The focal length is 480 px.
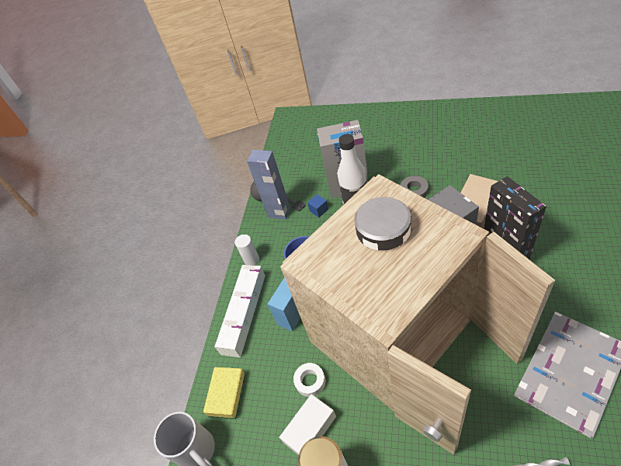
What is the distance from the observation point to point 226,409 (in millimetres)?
871

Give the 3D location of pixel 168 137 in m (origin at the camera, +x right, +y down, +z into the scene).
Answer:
(-0.726, -0.491, 2.466)

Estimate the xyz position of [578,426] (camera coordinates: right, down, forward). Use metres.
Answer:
(0.431, 0.310, 0.773)

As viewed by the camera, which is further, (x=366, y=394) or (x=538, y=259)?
(x=538, y=259)

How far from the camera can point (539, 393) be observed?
81.3cm

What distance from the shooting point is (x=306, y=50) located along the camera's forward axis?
8.985 ft

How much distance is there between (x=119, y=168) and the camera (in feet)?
7.804

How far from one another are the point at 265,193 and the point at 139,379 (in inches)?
37.21

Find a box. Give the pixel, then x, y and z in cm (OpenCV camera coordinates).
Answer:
(307, 423), at (-0.5, 32.6, 82.3)

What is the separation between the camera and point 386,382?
754mm

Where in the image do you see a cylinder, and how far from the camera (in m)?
[247,250], 1.048 m

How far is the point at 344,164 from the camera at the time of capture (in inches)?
39.18

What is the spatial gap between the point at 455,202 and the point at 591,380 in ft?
1.230

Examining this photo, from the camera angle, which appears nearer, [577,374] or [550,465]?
[550,465]

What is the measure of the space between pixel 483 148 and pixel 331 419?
75.1cm

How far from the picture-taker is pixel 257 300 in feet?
3.391

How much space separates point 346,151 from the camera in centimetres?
96.4

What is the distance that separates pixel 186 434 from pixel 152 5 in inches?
64.66

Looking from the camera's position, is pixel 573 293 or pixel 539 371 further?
pixel 573 293
